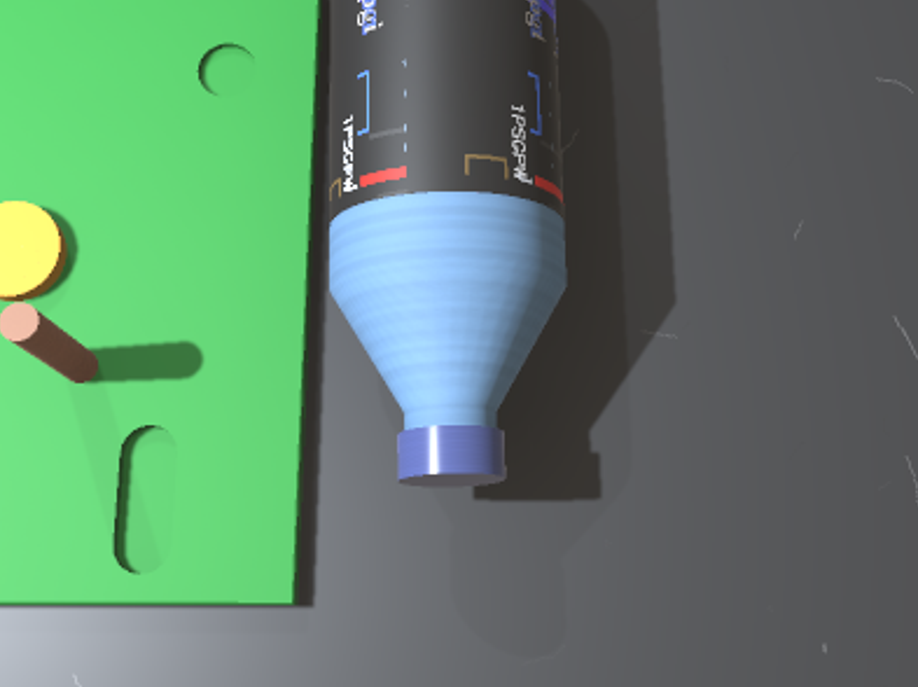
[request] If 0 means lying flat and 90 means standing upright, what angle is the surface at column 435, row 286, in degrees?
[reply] 31
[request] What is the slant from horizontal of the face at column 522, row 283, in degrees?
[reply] 51
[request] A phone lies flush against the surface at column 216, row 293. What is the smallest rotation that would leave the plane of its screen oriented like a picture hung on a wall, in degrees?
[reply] 90
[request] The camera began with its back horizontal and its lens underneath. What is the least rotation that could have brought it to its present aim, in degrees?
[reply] 13
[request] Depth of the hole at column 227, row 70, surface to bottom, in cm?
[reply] 0.3
